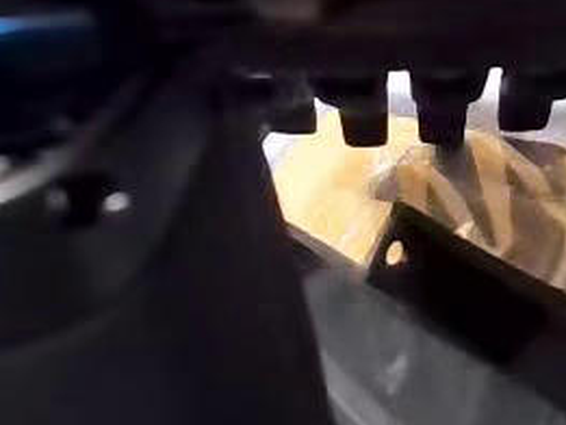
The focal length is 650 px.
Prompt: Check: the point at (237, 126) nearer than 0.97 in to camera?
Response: No.

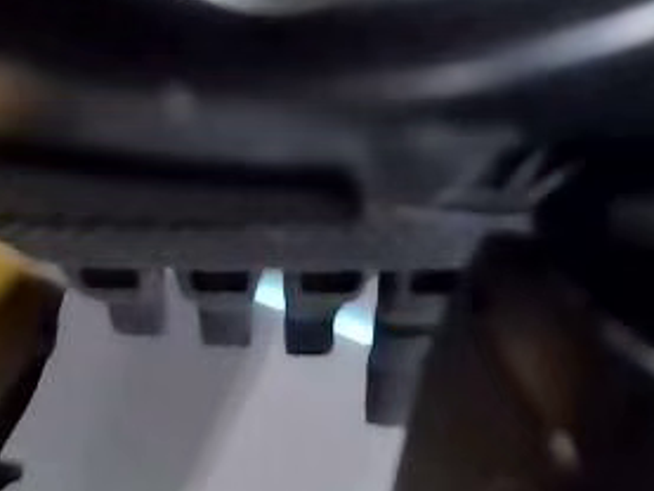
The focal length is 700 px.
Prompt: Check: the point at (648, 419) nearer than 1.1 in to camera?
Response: No.

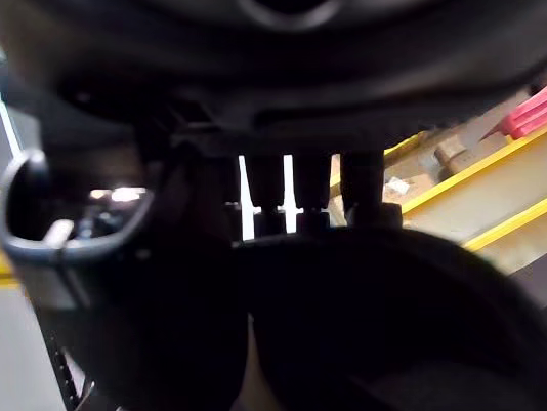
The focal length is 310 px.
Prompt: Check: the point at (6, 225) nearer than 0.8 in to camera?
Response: No.

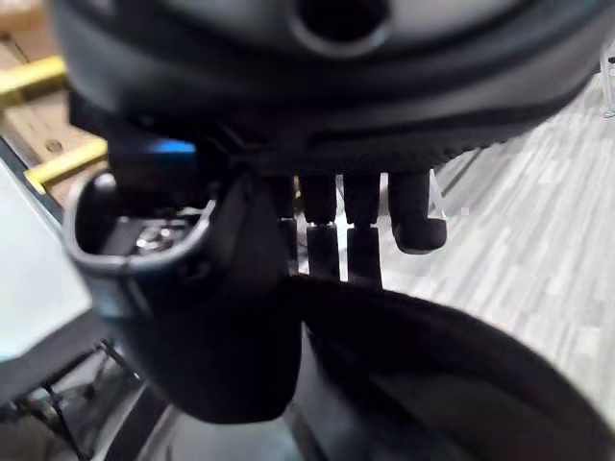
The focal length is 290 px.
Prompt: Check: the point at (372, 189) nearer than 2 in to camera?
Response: No.

